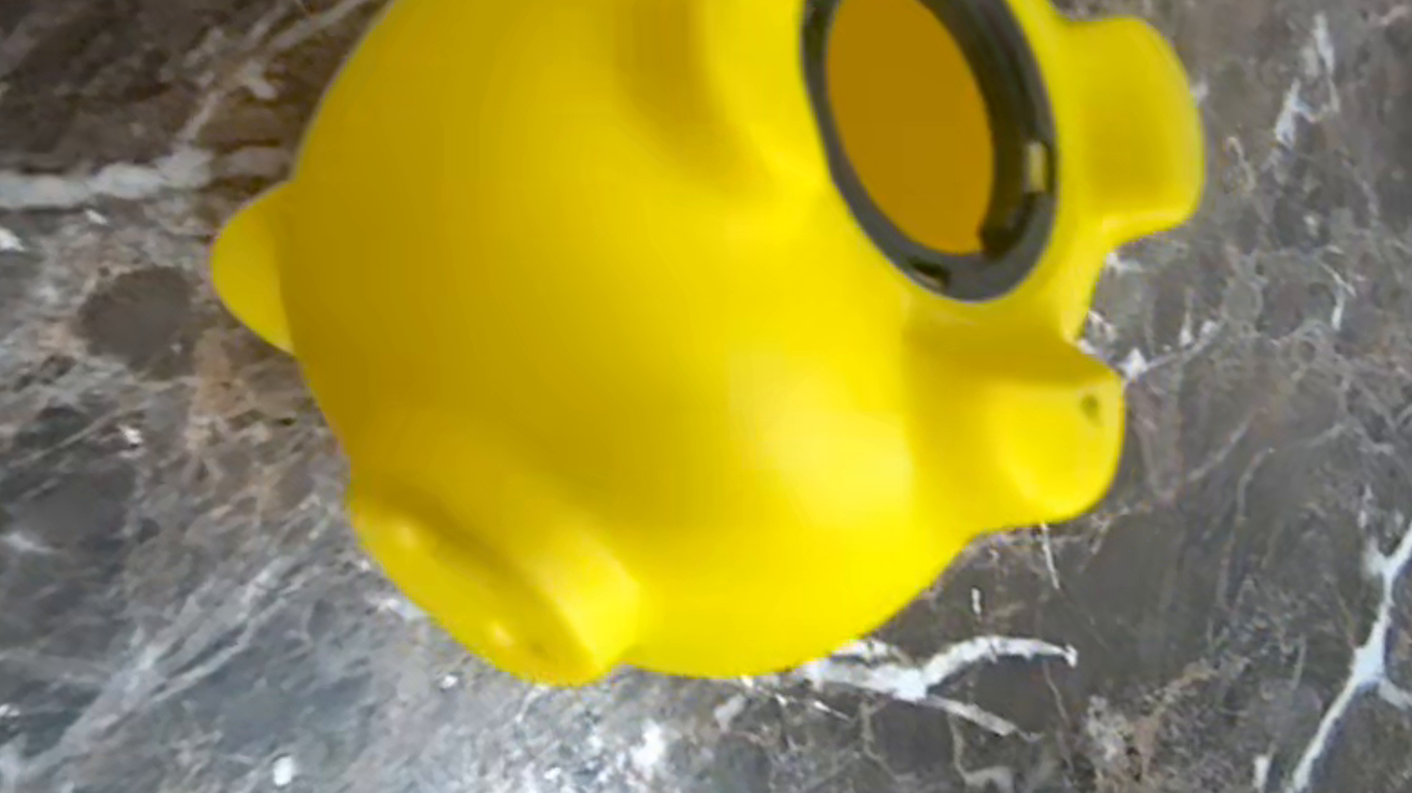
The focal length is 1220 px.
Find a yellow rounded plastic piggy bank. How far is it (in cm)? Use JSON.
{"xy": [724, 183], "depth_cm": 11.9}
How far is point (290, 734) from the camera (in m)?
0.193
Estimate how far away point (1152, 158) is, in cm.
15.7
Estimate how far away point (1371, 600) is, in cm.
35.6
